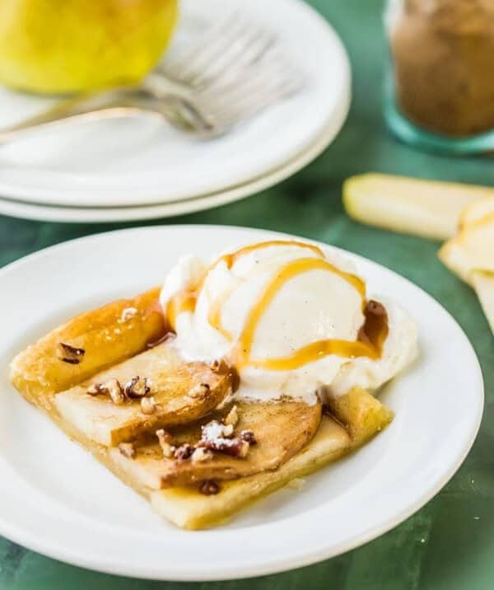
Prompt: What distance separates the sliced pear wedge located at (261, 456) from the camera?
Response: 44.7 cm

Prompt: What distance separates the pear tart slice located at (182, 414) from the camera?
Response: 45.7 cm

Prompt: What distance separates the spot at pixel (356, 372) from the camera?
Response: 47.8 cm

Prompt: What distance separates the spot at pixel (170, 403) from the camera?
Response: 46.0 cm

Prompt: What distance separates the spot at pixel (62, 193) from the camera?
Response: 56.2 cm

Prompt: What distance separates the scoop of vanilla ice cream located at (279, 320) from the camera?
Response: 48.0 cm

